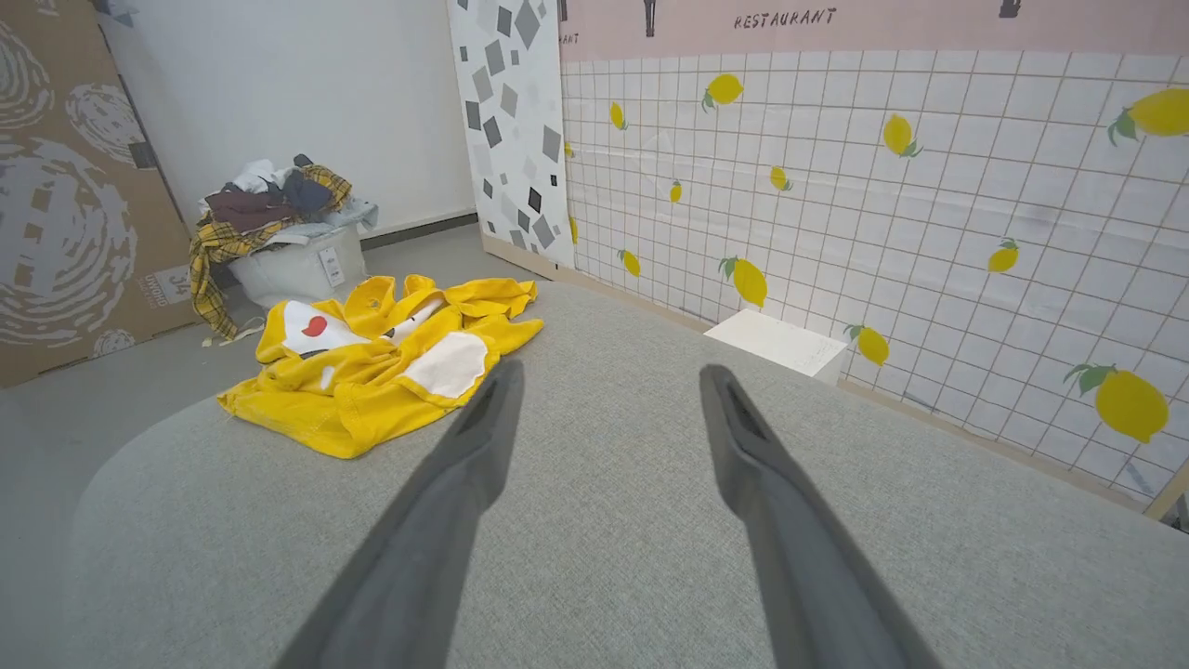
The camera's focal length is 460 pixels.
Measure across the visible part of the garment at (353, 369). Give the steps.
Real span: about 29.2 cm
Edges: (222, 406), (536, 319)
Apparent span = sqrt((536 - 222)^2 + (406 - 319)^2) = 326 px
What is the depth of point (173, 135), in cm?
135.5
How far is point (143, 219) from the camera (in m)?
1.213
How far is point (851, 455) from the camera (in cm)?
31.1
